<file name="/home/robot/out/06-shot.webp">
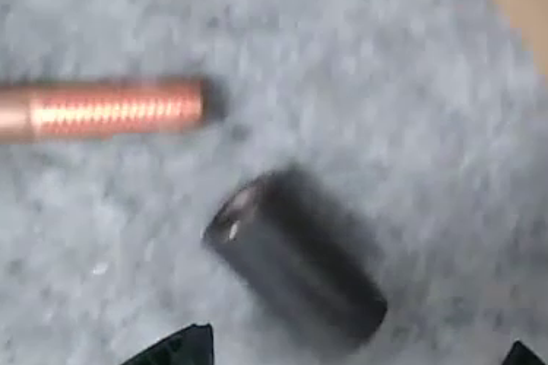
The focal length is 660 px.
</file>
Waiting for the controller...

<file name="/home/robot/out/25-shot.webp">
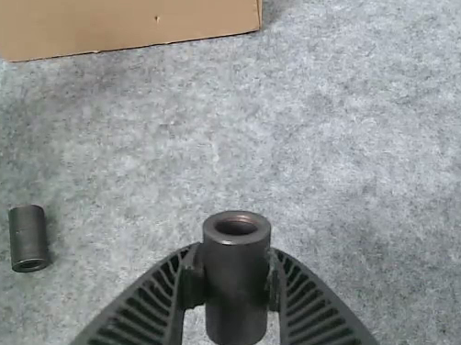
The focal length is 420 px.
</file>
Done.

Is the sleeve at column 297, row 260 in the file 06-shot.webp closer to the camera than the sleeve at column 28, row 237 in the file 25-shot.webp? yes
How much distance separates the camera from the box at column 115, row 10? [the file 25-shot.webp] around 10.4 inches
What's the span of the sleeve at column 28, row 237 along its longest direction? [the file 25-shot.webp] around 1.4 inches
